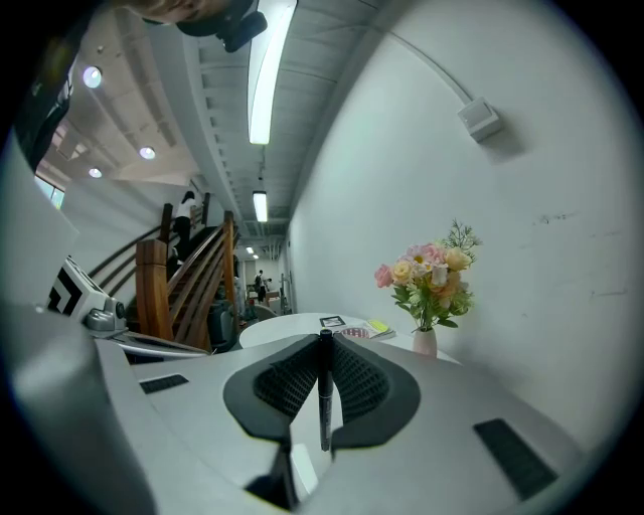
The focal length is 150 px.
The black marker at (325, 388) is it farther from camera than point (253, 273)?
No.
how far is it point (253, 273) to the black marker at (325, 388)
~189.4 inches.
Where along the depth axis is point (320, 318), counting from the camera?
~33.8 inches.
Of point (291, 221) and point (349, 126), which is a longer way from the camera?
Point (291, 221).
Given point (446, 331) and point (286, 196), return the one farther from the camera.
Point (286, 196).
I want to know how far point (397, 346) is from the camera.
~17.3 inches.
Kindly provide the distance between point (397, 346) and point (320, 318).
~19.7 inches.
